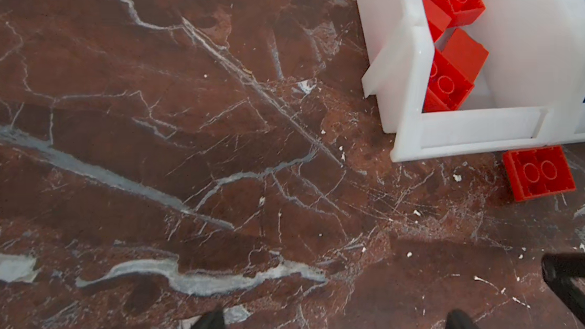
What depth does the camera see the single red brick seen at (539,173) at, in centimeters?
Roughly 24.6 cm from the viewpoint.
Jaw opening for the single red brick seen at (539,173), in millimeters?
31 mm
